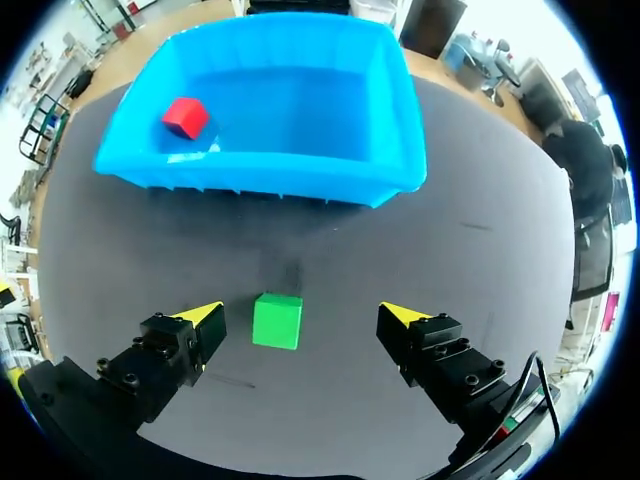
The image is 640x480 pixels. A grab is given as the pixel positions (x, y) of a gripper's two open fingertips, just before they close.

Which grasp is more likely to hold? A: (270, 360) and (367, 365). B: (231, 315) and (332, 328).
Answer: B

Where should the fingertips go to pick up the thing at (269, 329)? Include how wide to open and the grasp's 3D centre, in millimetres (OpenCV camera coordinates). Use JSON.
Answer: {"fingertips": [[246, 310], [316, 320]], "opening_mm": 51, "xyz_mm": [-20, 60, 143]}

